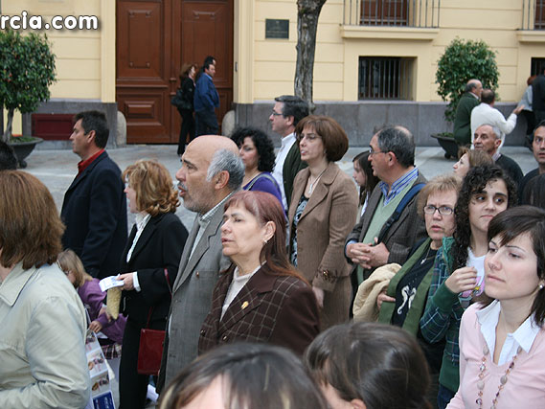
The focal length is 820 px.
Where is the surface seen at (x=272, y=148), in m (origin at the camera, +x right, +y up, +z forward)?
(0.00, 0.44, 6.45)

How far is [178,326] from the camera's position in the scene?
4.16 meters

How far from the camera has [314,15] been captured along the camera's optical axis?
1228cm

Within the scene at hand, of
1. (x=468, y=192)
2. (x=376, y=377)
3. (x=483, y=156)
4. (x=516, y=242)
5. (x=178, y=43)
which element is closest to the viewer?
(x=376, y=377)

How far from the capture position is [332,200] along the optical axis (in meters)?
5.82

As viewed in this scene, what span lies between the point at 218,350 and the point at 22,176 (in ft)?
6.99

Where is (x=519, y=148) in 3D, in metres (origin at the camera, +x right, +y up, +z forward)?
(5.60, 1.26, 18.66)

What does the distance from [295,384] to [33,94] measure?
45.2ft

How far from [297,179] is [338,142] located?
48 cm

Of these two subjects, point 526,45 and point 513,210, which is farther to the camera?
point 526,45

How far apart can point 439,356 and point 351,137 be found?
14.3 metres

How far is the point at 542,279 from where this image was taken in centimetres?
319

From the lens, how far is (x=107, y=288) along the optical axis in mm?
5001

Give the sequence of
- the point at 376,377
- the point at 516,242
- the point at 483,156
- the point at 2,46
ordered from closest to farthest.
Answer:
the point at 376,377, the point at 516,242, the point at 483,156, the point at 2,46

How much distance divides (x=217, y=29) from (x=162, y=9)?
1.29 meters

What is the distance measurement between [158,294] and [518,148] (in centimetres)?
1516

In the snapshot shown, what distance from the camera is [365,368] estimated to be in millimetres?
2266

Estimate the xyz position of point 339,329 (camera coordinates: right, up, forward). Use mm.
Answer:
(191, -358, 2341)

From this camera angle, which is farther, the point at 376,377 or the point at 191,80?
the point at 191,80

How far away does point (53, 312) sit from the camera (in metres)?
3.17

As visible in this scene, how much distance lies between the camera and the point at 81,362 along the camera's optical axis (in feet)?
10.6

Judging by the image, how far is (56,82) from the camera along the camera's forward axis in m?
16.4

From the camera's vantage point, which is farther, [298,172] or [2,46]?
[2,46]
